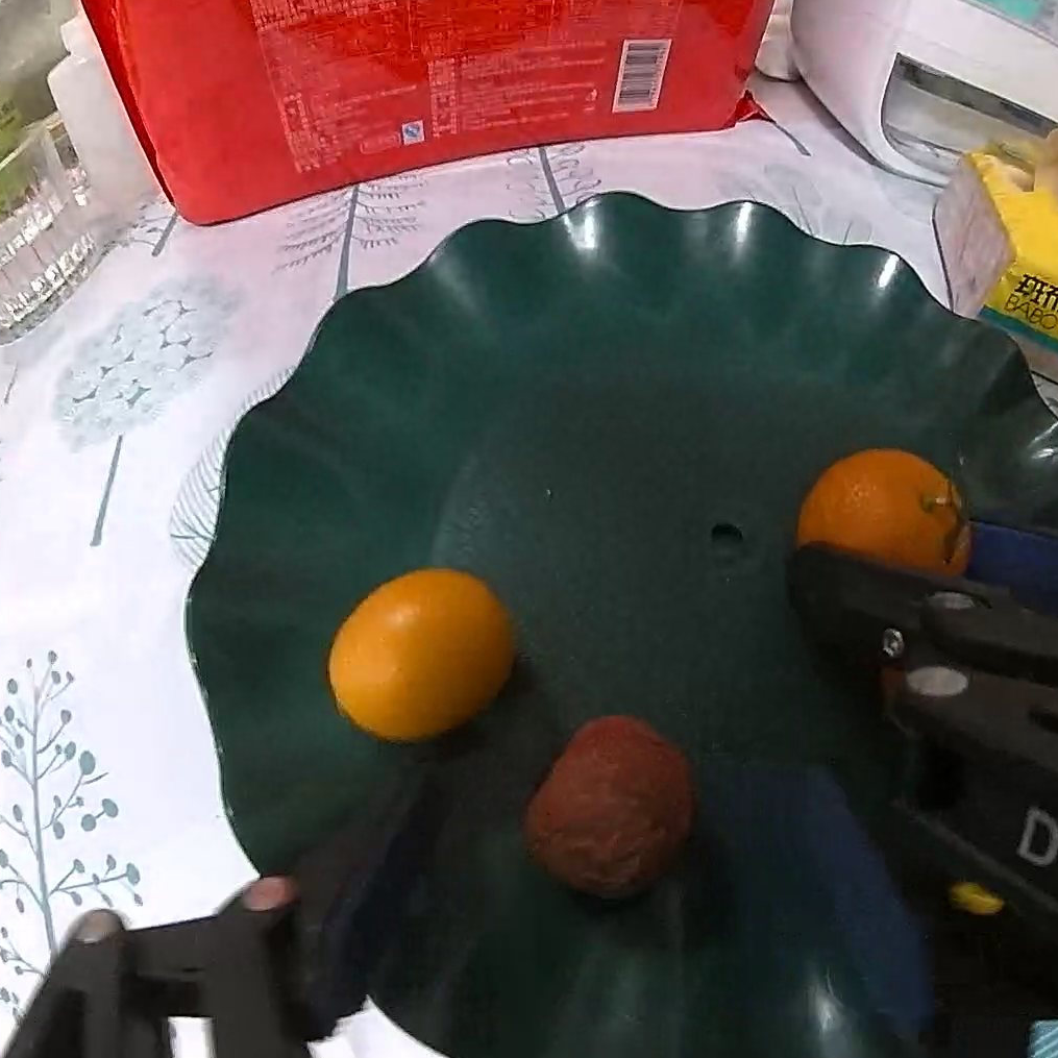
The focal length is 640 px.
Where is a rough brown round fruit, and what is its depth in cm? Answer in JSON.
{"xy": [609, 806], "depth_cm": 10.1}
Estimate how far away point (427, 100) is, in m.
0.191
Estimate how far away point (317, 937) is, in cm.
6.6
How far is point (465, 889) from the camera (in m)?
0.112
